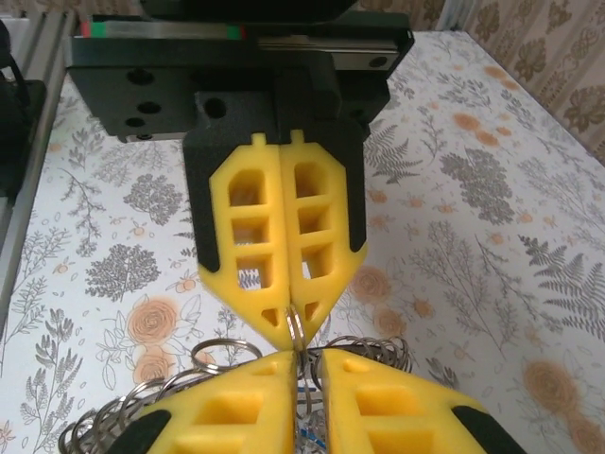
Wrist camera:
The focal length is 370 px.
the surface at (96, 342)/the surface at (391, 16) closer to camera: surface at (391, 16)
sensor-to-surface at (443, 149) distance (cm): 49.0
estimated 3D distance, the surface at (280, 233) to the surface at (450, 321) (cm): 28.5
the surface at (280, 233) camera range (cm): 10.5
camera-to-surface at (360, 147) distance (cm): 11.1
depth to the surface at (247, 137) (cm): 10.2
